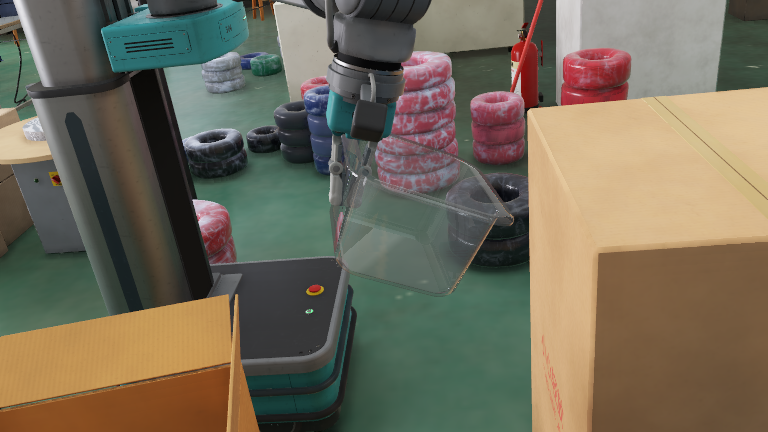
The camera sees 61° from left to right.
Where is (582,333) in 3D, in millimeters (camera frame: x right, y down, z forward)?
(254, 150, 834)

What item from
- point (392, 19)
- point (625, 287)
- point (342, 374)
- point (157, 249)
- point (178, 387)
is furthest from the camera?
point (342, 374)

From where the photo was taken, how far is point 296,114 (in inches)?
129.04

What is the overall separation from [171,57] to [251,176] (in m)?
2.020

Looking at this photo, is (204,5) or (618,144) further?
(204,5)

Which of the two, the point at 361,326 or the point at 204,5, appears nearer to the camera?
the point at 204,5

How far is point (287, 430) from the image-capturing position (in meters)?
1.616

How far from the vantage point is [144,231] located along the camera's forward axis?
1485 mm

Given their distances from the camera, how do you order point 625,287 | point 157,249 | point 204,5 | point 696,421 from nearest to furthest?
point 625,287, point 696,421, point 204,5, point 157,249

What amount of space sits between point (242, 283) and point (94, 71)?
71.8cm

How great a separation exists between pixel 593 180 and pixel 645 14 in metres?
2.450

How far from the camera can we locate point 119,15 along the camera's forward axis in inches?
55.38

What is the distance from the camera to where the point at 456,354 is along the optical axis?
73.72 inches

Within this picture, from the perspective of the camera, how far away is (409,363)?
1.860 metres

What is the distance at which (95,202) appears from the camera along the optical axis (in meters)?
1.445

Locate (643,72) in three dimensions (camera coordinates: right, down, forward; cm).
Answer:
(123.7, -68.4, 310.7)

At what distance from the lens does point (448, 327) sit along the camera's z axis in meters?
1.991

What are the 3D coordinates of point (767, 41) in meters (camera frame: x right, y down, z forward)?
(2.653, -1.207, 4.511)

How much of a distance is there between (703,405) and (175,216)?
1.216 meters

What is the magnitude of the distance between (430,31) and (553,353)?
4.162m

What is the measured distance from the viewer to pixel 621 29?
302.5 centimetres

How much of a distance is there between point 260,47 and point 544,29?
2704 mm

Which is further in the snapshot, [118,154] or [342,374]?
[342,374]
